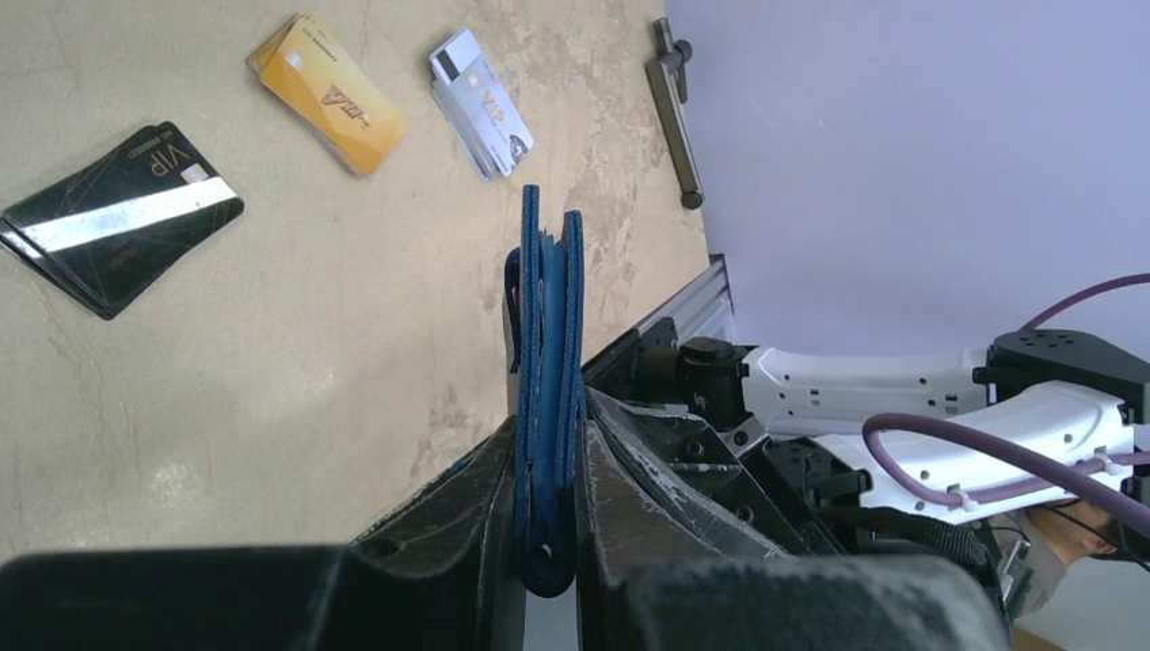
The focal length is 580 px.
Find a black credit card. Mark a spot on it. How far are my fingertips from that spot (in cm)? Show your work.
Where the fingertips would meet: pixel (552, 426), depth ~ 14.8 cm
Black credit card: pixel (109, 224), depth ~ 27.6 cm
Ahead = object depth - fingertip depth = 27.6 - 14.8 = 12.8 cm
Right of the fingertips ~ -22.0 cm
Down from the fingertips ~ -7.5 cm
Total distance = sqrt(ahead**2 + right**2 + down**2) = sqrt(12.8**2 + (-22.0)**2 + (-7.5)**2) = 26.5 cm
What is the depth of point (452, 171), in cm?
46.6
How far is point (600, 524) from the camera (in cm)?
7.9
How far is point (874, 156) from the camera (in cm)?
71.0
